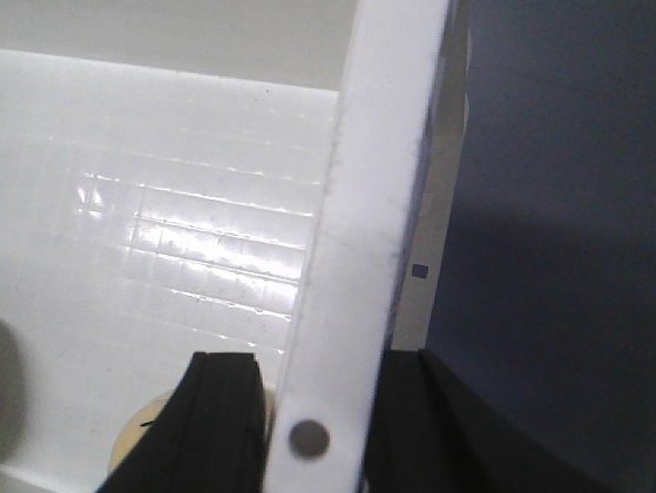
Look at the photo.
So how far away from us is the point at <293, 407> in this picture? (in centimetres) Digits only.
8.2
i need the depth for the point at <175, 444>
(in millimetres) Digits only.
83
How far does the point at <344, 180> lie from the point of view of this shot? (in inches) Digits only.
3.5
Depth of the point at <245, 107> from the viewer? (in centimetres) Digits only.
34.2
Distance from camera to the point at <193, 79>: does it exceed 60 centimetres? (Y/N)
N
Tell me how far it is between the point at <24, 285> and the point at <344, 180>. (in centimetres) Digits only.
33.8
